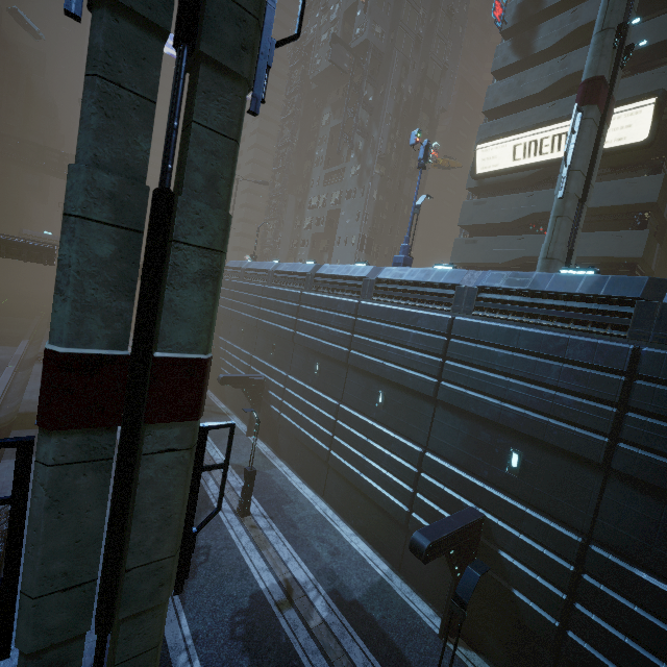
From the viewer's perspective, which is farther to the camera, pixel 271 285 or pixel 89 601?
pixel 271 285

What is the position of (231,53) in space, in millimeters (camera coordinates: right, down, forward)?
(-1532, -4218, 5027)

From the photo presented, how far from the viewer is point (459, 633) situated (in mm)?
8086

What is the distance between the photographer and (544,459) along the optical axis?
11.2 m

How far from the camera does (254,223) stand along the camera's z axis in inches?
2842

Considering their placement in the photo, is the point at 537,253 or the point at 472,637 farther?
the point at 537,253

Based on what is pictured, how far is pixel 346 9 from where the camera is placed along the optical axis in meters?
42.1

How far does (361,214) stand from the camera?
134ft

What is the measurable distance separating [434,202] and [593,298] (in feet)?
225

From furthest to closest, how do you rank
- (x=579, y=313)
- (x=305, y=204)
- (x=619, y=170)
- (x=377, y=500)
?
(x=305, y=204) > (x=619, y=170) > (x=377, y=500) > (x=579, y=313)

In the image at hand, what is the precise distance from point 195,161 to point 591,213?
25.0 metres

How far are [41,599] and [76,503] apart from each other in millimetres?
1446

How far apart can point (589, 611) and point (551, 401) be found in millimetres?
6059

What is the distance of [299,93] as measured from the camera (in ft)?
182

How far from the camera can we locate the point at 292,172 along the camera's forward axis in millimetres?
52031

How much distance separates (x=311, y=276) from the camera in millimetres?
23344

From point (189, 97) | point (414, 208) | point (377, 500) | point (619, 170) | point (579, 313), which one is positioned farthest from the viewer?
point (619, 170)

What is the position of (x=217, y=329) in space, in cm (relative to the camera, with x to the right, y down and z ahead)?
(-1254, -39, 3600)

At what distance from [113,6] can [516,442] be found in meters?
14.5

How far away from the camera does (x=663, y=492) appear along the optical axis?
896 cm

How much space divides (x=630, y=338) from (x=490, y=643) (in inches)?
457

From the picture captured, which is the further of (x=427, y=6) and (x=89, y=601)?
(x=427, y=6)

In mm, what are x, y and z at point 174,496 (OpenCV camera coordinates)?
(-2738, 2810, 5746)
